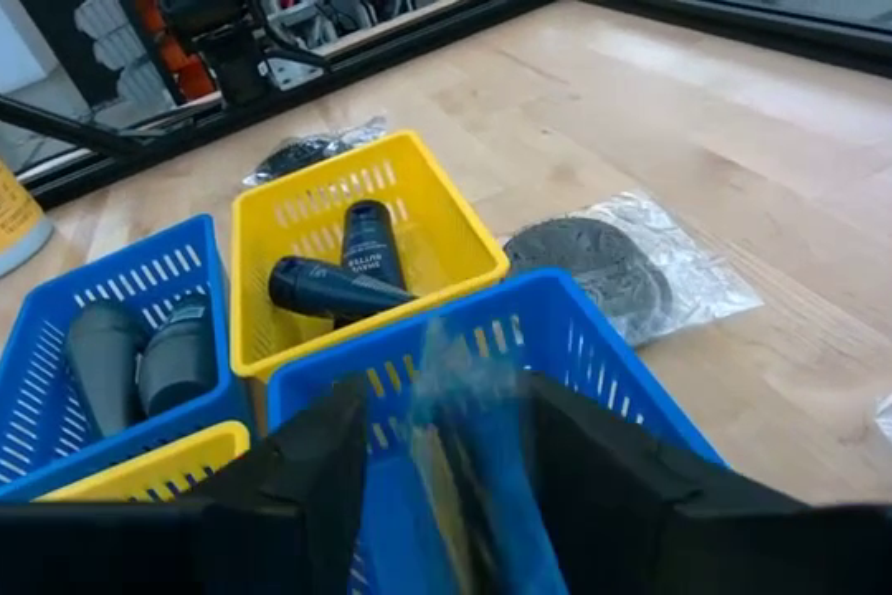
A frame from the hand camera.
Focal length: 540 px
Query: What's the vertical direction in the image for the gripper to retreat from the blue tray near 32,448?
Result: Up
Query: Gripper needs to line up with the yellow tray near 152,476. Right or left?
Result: Left
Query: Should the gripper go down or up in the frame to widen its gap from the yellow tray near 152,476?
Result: Up
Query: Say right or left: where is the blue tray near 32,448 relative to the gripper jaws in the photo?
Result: Left
